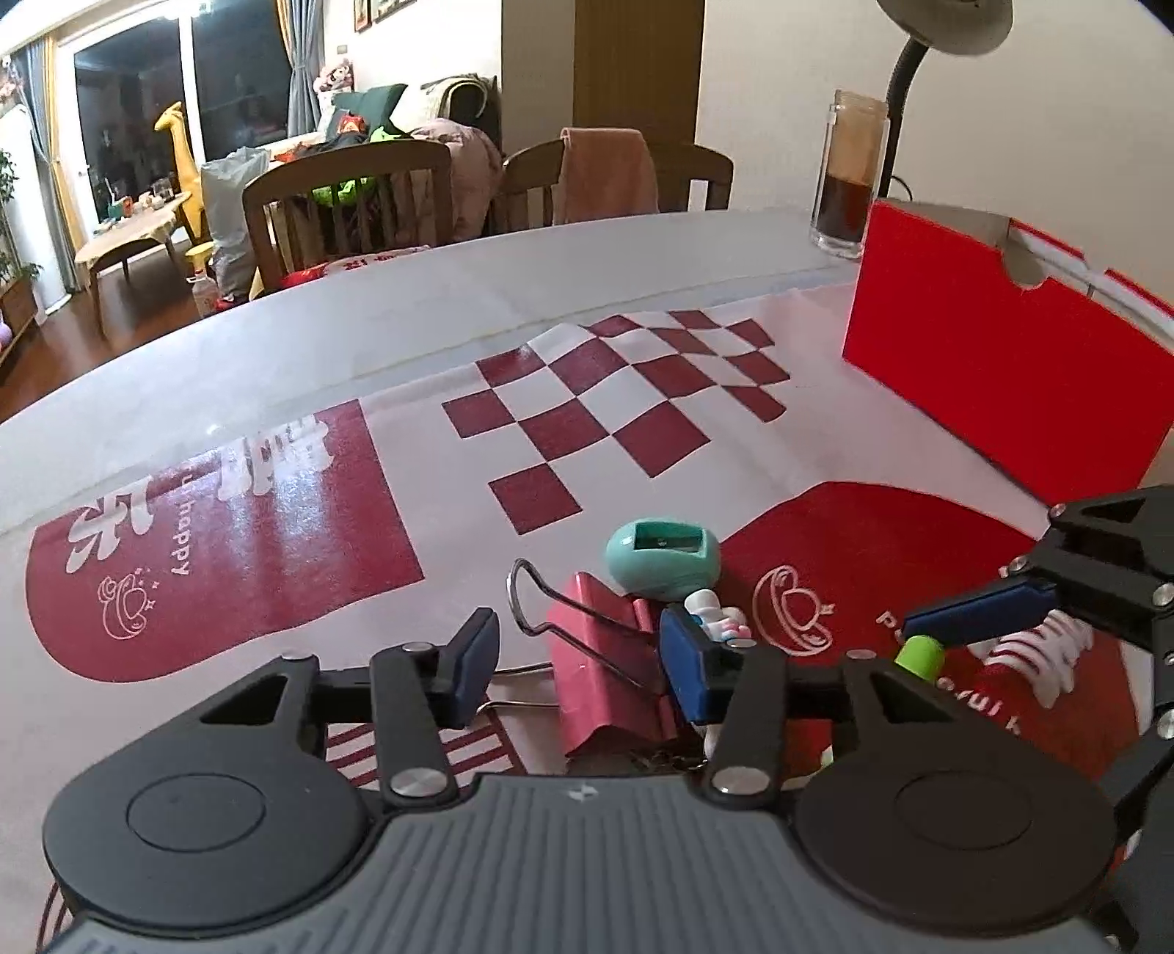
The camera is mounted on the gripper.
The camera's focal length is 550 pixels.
**Question:** Check whether the teal sharpener measures more than 1.7 cm from side to side.
**Answer:** Yes

**Question:** I'm wondering how far the teal sharpener located at 666,561 is from the pink binder clip located at 609,680. (in centimetres)
**Answer:** 4.7 cm

**Question:** Which would the camera see as farther away: the pink binder clip or the teal sharpener?
**Answer:** The teal sharpener

**Question:** please estimate depth for the red box
(in centimetres)
**Answer:** 19.3 cm

